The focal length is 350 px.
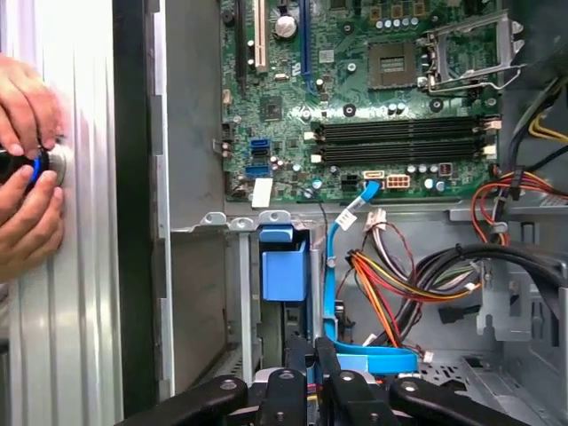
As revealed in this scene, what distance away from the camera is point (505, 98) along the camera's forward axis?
0.999 feet

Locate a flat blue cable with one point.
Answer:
(368, 358)

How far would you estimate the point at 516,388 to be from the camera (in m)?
0.268

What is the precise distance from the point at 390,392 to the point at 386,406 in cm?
1.7

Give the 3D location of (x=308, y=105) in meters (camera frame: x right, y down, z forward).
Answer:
(0.022, -0.104, 0.324)

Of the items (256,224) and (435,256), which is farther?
(435,256)

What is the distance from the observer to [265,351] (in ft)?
0.634

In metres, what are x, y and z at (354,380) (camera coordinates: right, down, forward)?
(0.022, 0.051, 0.110)

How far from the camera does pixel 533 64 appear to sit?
0.846 feet

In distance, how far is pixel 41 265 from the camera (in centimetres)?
39.5

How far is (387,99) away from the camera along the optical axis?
12.30 inches

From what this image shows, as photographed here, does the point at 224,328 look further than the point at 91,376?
No

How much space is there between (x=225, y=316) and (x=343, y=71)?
10.14 inches

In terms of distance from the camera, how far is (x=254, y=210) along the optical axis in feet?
1.129

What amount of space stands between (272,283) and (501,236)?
0.203m

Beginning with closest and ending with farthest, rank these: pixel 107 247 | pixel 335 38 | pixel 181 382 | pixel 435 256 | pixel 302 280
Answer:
1. pixel 302 280
2. pixel 181 382
3. pixel 435 256
4. pixel 335 38
5. pixel 107 247

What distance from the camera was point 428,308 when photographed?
322 millimetres

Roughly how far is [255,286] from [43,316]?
1.096 ft
